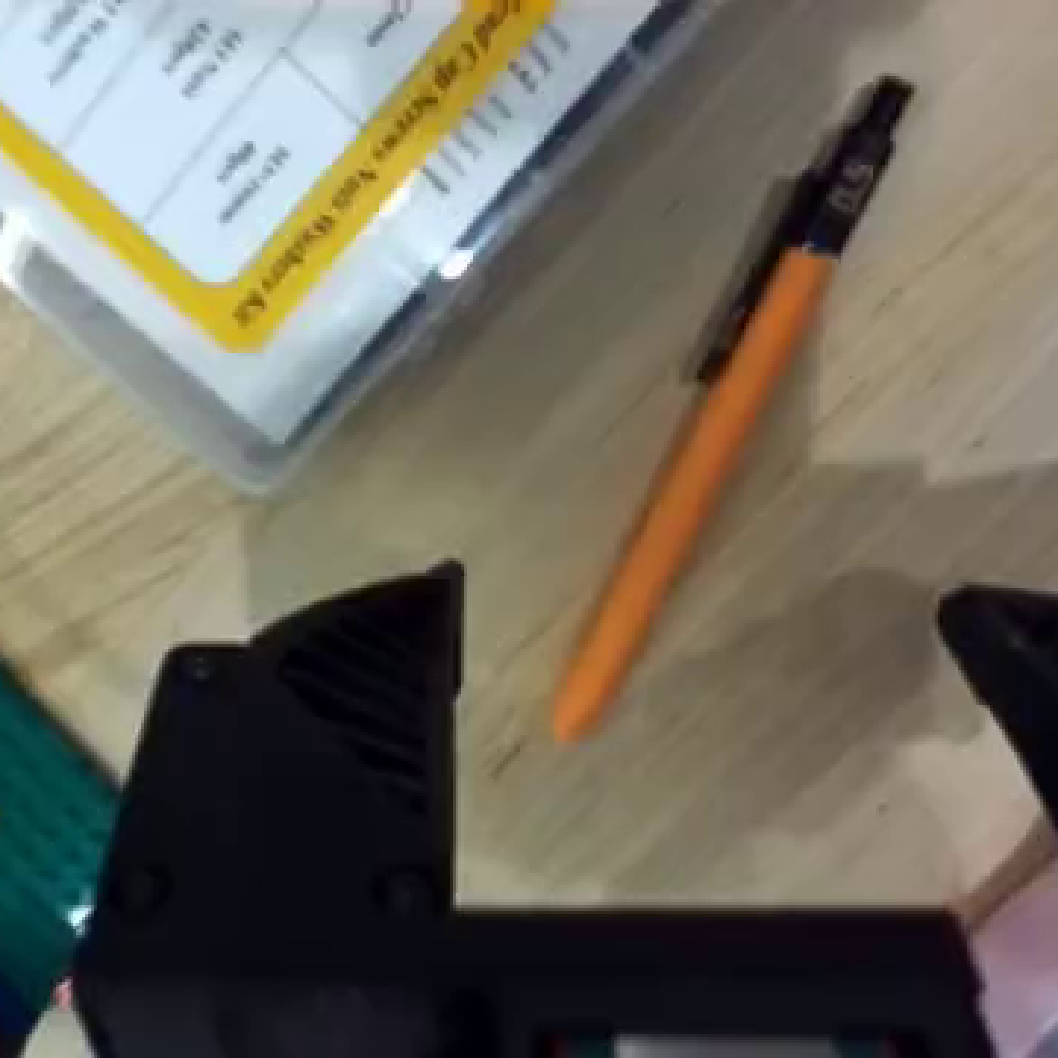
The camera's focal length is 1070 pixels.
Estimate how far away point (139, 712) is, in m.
0.244
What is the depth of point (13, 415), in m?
0.226
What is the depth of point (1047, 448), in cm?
22.2
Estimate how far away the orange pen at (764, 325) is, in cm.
21.2
